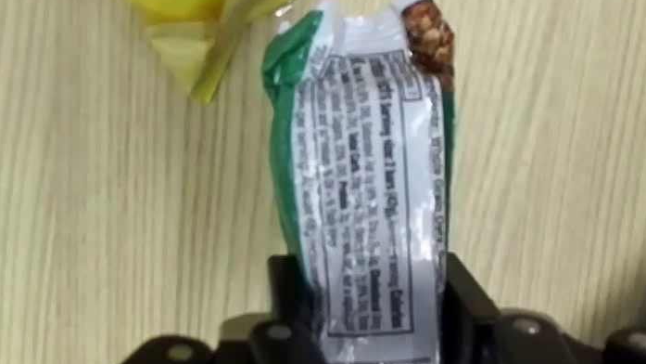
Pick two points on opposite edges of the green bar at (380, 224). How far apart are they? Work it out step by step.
Real size: about 3.5 cm
Edges: (283, 233), (447, 218)
Size in the image = sqrt((447 - 283)^2 + (233 - 218)^2) = 165 px
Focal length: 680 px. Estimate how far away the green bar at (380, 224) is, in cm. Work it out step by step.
Distance = focal length * real size / size in the image = 680 * 3.5 / 165 = 14.4 cm
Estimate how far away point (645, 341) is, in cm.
11.9
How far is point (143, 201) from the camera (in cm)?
22.5
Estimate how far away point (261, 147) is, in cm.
22.3
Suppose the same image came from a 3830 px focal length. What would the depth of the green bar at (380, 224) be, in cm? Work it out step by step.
Distance = focal length * real size / size in the image = 3830 * 3.5 / 165 = 81.2 cm
